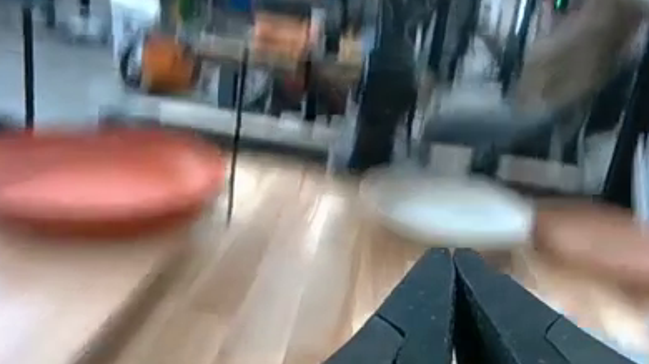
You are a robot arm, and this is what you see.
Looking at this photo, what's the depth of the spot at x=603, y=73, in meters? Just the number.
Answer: 0.702
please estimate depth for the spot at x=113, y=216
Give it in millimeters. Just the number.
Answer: 401
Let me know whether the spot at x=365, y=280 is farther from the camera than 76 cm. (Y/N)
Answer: N
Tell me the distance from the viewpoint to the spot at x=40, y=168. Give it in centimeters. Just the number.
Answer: 49.5
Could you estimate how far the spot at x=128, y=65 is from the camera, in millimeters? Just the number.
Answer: 4703
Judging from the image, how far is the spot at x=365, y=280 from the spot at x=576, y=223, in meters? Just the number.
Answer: 0.299
